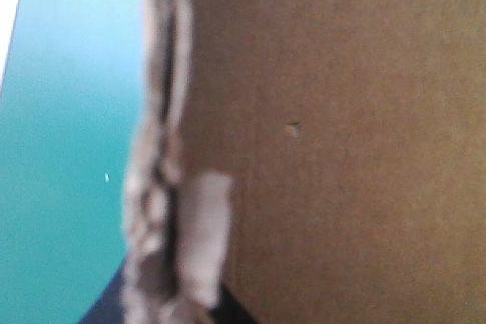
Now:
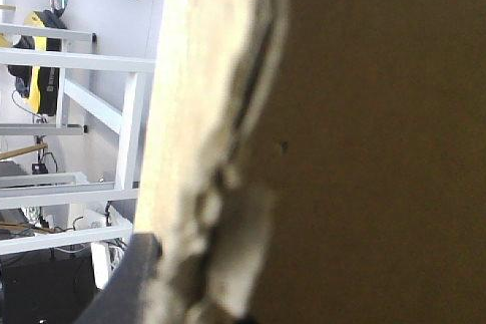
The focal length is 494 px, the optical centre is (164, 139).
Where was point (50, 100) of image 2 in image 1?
out of view
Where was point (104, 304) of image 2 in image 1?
on the gripper
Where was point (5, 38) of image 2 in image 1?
out of view
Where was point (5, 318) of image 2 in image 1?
out of view
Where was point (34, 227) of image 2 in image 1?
out of view
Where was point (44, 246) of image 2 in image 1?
out of view
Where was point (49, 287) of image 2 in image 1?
out of view
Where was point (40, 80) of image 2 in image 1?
out of view
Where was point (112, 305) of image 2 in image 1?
on the gripper
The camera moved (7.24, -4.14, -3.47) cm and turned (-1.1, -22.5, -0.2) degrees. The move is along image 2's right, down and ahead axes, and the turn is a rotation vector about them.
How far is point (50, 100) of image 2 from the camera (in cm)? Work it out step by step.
In image 1: out of view, so can't triangulate
Depth ~ 330.5 cm
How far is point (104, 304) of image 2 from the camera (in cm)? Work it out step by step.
In image 1: it moves with the camera, so can't triangulate
Depth ~ 8.4 cm
